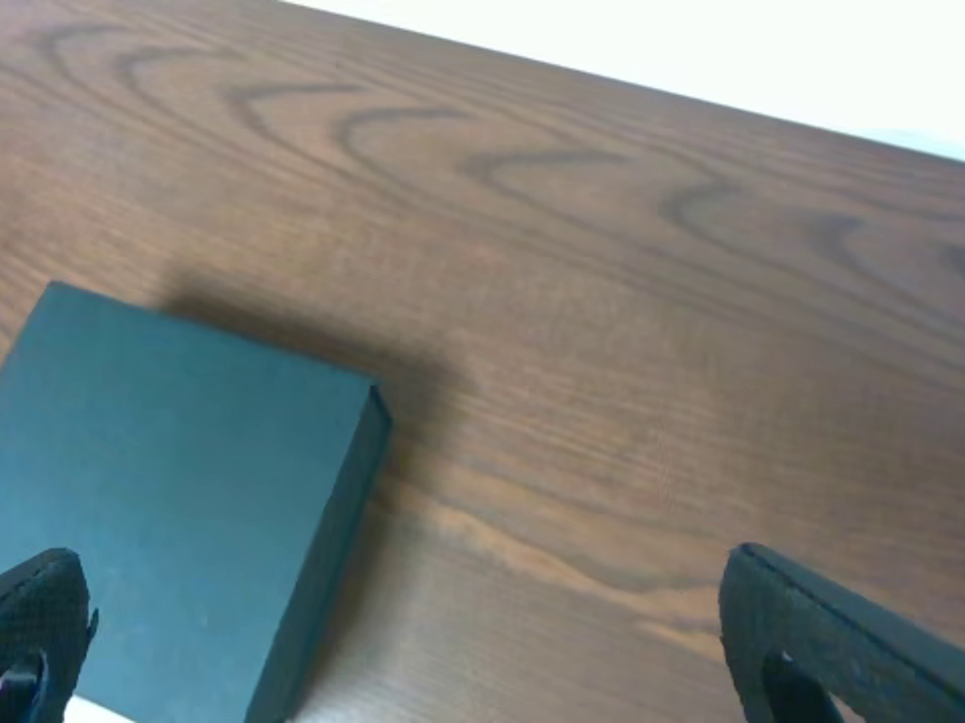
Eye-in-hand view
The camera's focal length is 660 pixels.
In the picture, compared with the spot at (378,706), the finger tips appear higher.
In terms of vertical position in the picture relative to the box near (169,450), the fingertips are further down.
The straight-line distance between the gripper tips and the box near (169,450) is 10.1 inches.
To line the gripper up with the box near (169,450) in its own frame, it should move 4.4 inches to the left and 4.2 inches down.
